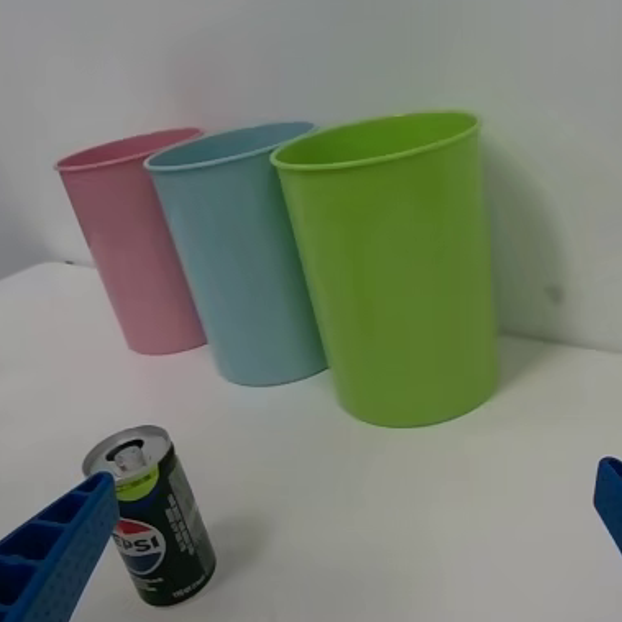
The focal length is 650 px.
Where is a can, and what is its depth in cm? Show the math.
Pixel: (153, 519)
Edge pixels: (117, 434), (189, 597)
Span in pixels = √((189 − 117)² + (597 − 434)²) = 178 px
True span ≈ 11.2 cm
Depth = focal length × true span / span in pixels = 650 × 11.2 / 178 = 40.9 cm
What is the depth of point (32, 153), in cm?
103.4
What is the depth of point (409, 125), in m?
0.554
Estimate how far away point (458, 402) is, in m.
0.519
